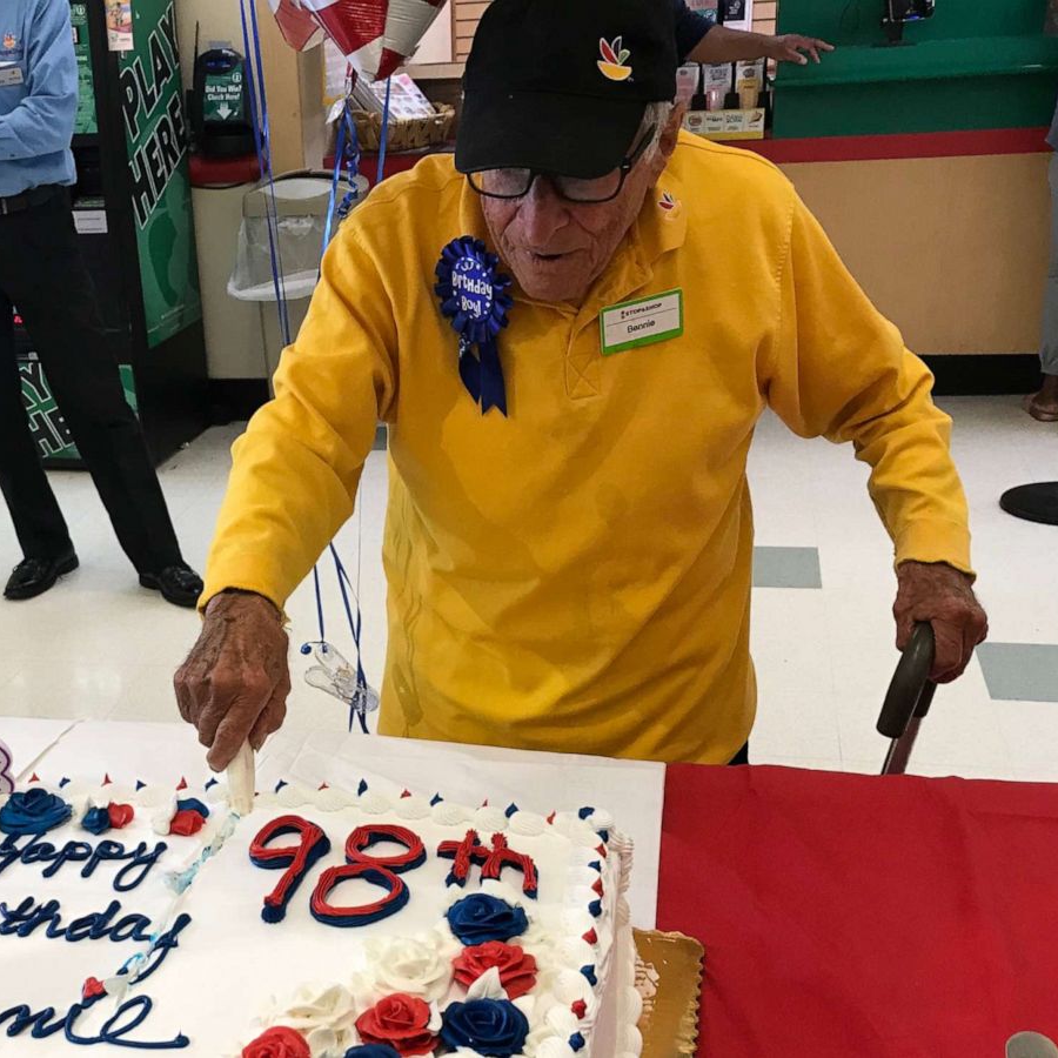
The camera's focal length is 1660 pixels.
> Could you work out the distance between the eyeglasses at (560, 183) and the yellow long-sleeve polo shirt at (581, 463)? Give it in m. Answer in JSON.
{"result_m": 0.23}
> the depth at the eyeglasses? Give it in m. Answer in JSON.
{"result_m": 1.27}
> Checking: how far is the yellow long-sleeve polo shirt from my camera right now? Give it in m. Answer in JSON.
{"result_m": 1.37}
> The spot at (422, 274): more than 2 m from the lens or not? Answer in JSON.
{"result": false}
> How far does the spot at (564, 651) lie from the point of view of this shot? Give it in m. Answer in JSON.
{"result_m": 1.43}
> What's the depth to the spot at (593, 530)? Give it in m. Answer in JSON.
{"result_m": 1.38}
